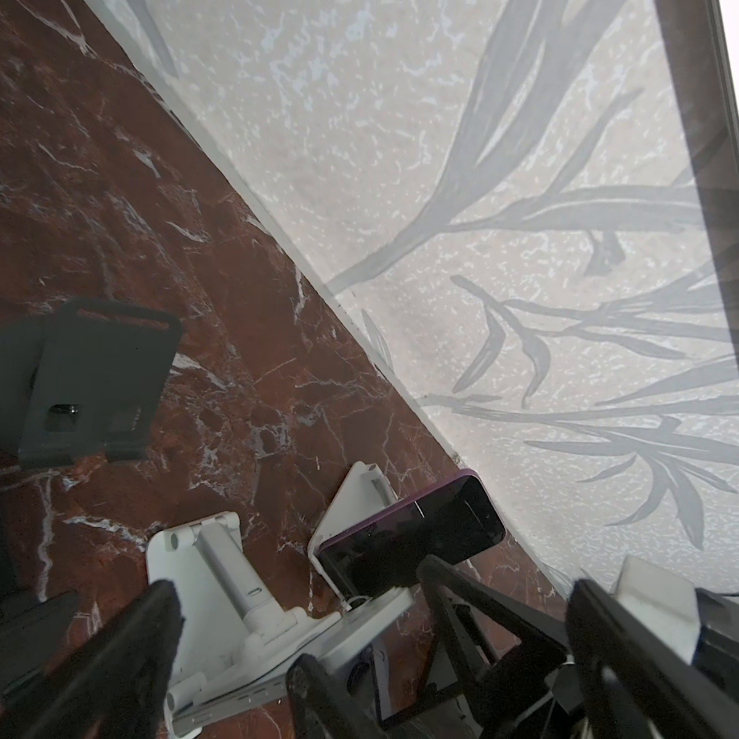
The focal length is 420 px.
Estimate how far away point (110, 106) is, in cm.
32.6
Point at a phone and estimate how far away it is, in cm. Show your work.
Position in the image: (444, 521)
Endpoints: (332, 580), (490, 501)
Apparent span = √((490 − 332)² + (580 − 501)²) = 177 px
Physical span ≈ 14.4 cm
Distance = focal length × physical span ÷ apparent span = 420 × 14.4 ÷ 177 = 34.2 cm
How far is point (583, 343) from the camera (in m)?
0.480
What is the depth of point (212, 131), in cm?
41.9
